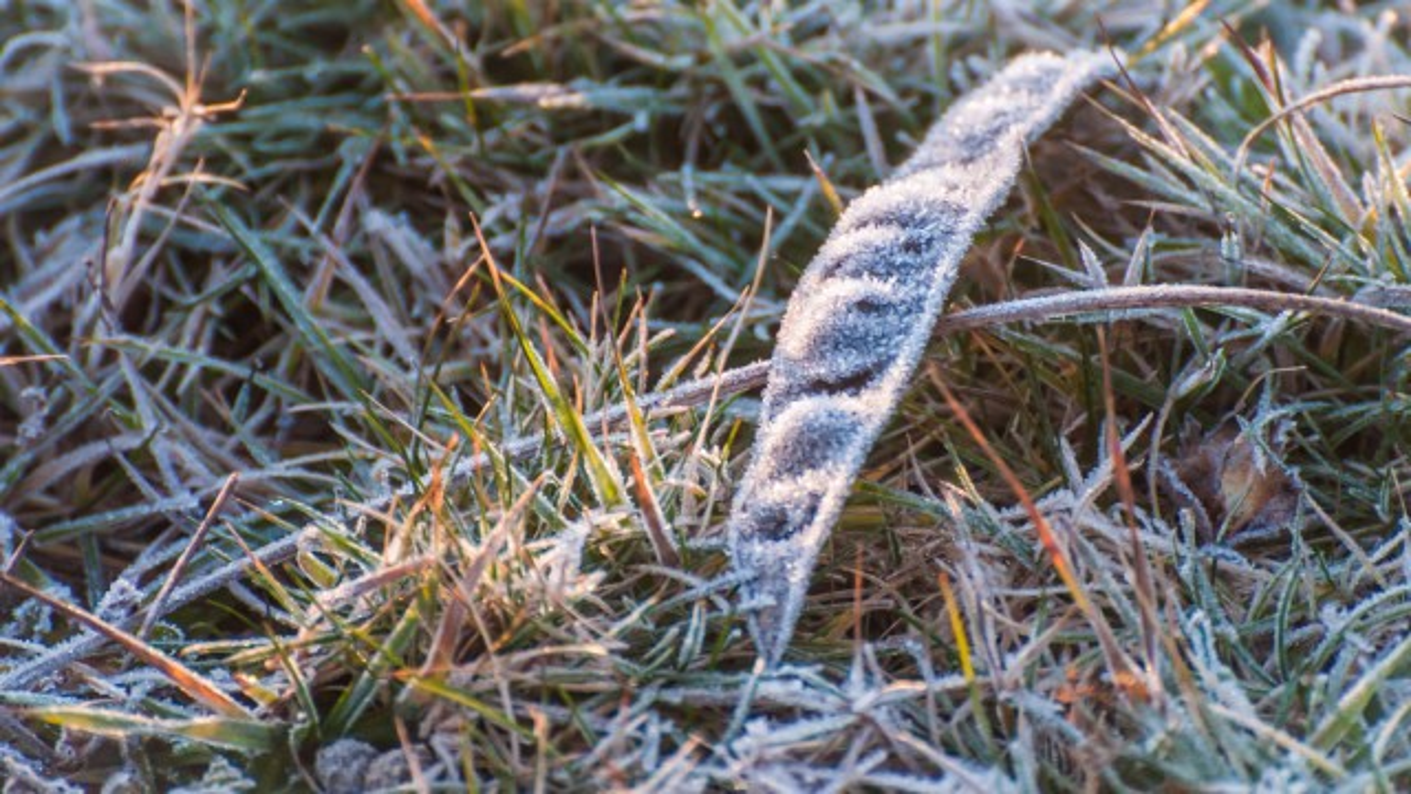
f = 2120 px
Q1. Find the true width of the dry brown grass blade @ x=1041, y=530.
A1. 2 millimetres

